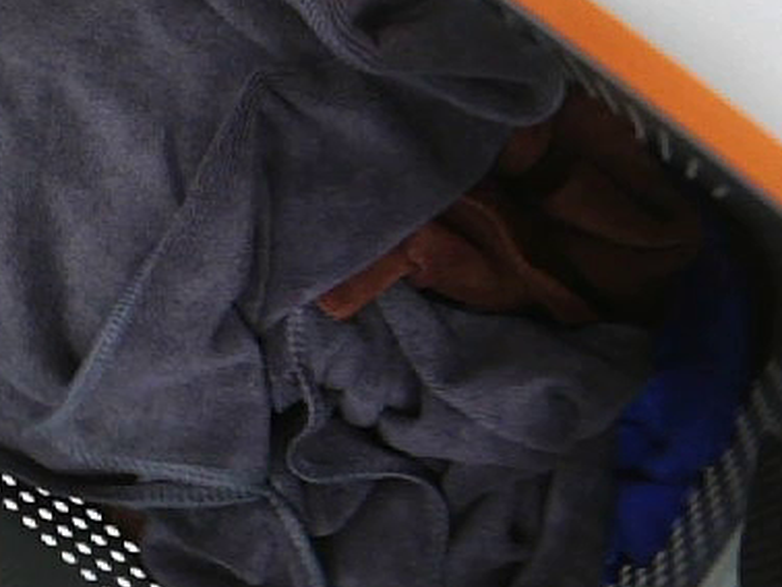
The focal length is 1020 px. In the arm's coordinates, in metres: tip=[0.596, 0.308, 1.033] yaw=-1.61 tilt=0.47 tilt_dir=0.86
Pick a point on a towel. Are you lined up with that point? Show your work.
Towel: at (118, 187)
Spot straight below the gripper: (607, 295)
Gap right in the picture ≈ -0.166 m
Gap up in the picture ≈ 0.032 m
Picture right, in the arm's axes = (cos(yaw), sin(yaw)) = (cos(-1.61), sin(-1.61)) = (-0.039, -0.999)
Picture up, in the arm's axes = (-sin(yaw), cos(yaw)) = (0.999, -0.039)
Move = gap right · picture right + gap up · picture up = -0.166 · (-0.039, -0.999) + 0.032 · (0.999, -0.039) = (0.038, 0.165) m
Goal = tip + move = (0.596, 0.308) + (0.038, 0.165) = (0.634, 0.473) m
Distance to move = √(0.038² + 0.165²) = 0.169 m
Lined up (within 0.02 m)? 0.169 ≥ 0.02, so no
